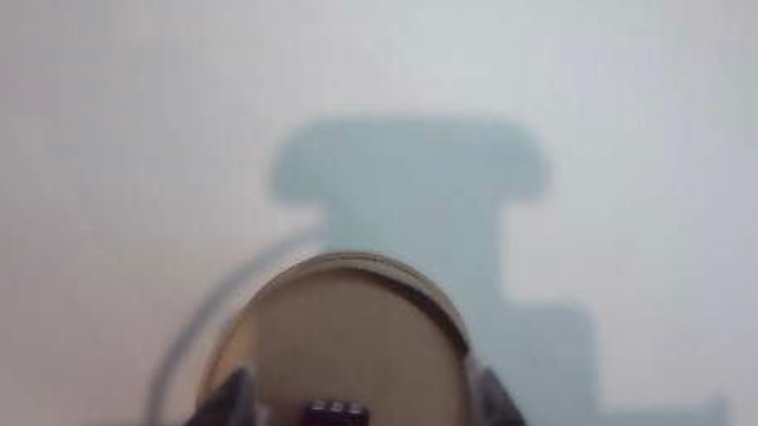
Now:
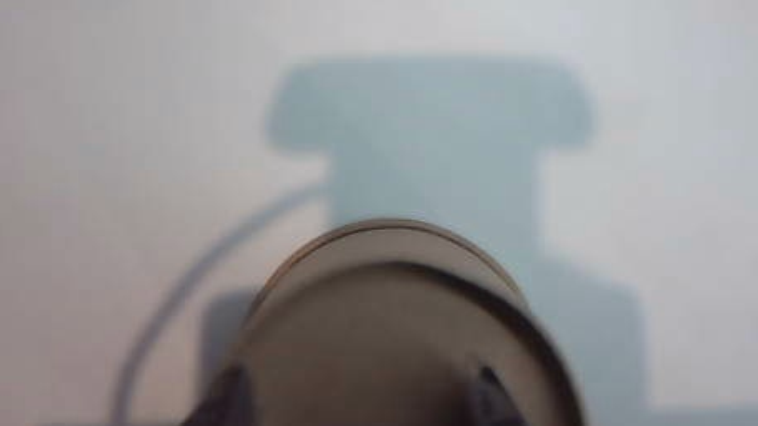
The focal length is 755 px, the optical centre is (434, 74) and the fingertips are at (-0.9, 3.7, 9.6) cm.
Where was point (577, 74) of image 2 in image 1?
[533, 133]
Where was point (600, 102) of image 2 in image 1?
[552, 157]
